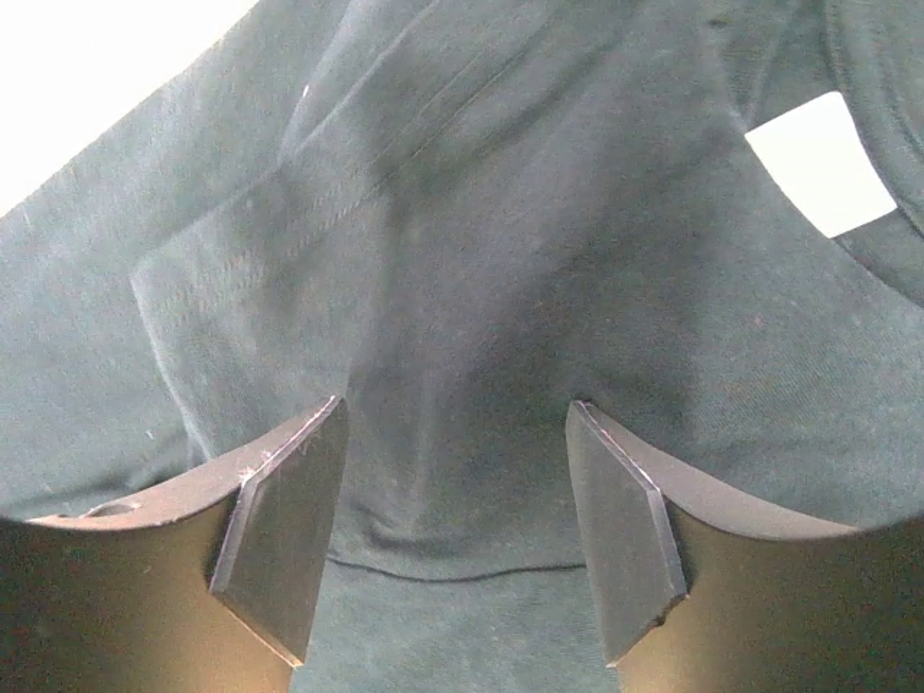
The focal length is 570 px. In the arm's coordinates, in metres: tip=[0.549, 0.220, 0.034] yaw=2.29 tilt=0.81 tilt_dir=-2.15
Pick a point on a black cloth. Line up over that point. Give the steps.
Black cloth: pixel (469, 217)
Where the gripper would land: (461, 408)
Error right in the picture ≈ 0.002 m
Error up in the picture ≈ 0.052 m
Picture right, in the arm's axes = (cos(yaw), sin(yaw)) = (cos(2.29), sin(2.29)) = (-0.659, 0.752)
Picture up, in the arm's axes = (-sin(yaw), cos(yaw)) = (-0.752, -0.659)
Move = error right * picture right + error up * picture up = 0.002 * (-0.659, 0.752) + 0.052 * (-0.752, -0.659) = (-0.040, -0.033) m
Goal = tip + move = (0.549, 0.220) + (-0.040, -0.033) = (0.509, 0.187) m
Distance to move = sqrt((-0.040)^2 + (-0.033)^2) = 0.052 m
Lined up before the move (within 0.02 m)? 0.052 >= 0.02, so no
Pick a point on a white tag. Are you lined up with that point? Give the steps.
White tag: pixel (810, 147)
Where the gripper would land: (461, 408)
Error right in the picture ≈ 0.084 m
Error up in the picture ≈ 0.067 m
Picture right, in the arm's axes = (cos(yaw), sin(yaw)) = (cos(2.29), sin(2.29)) = (-0.659, 0.752)
Picture up, in the arm's axes = (-sin(yaw), cos(yaw)) = (-0.752, -0.659)
Move = error right * picture right + error up * picture up = 0.084 * (-0.659, 0.752) + 0.067 * (-0.752, -0.659) = (-0.106, 0.019) m
Goal = tip + move = (0.549, 0.220) + (-0.106, 0.019) = (0.443, 0.239) m
Distance to move = sqrt((-0.106)^2 + 0.019^2) = 0.108 m
Lined up (within 0.02 m)? 0.108 >= 0.02, so no
